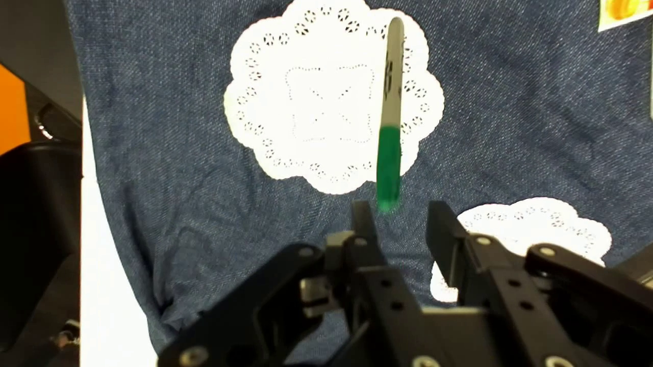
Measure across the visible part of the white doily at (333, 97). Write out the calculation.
True size ≈ 25.7 cm
Opposite edges: (223, 97), (444, 97)
Apparent size = 444 - 223 = 221 px
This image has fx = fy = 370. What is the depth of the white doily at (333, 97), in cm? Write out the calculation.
Depth = focal length * true size / apparent size = 370 * 25.7 / 221 = 43.0 cm
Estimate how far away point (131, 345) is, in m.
0.787
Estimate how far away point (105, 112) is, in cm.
48.3
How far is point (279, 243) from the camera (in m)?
0.580
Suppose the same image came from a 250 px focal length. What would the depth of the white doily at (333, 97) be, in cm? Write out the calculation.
Depth = focal length * true size / apparent size = 250 * 25.7 / 221 = 29.1 cm
